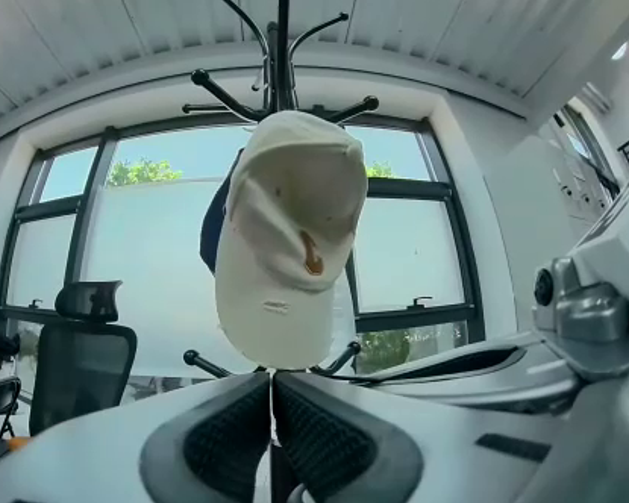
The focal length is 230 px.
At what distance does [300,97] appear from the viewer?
149.4 centimetres

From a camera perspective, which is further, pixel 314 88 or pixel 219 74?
pixel 314 88

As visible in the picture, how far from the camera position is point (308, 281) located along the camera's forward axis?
196mm

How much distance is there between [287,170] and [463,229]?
5.515 ft

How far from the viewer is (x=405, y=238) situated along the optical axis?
1.428m

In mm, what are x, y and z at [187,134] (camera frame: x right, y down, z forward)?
(-933, -921, 1468)

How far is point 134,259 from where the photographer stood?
1113mm

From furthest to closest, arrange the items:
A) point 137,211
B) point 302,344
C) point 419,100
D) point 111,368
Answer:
point 419,100 → point 137,211 → point 111,368 → point 302,344

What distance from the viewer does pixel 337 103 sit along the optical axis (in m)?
1.581

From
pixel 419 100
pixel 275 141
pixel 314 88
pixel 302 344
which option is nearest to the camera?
pixel 275 141

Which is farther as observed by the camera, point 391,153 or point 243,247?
point 391,153

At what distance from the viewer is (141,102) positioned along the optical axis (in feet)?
3.899

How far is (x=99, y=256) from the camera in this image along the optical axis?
1067 millimetres

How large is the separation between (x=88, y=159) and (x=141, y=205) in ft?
2.721

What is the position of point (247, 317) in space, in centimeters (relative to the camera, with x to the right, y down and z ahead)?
(-5.4, 5.5, 17.9)

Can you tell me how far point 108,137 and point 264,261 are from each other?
2079mm

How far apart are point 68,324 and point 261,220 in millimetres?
992

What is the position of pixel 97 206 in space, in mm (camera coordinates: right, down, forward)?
(-1484, -342, 1150)

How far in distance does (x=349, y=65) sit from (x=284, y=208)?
1.752m

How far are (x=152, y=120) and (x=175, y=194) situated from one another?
0.749 metres

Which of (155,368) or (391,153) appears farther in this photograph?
(391,153)

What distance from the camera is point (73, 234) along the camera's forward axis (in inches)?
38.94

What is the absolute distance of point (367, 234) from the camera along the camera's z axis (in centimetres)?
138.7
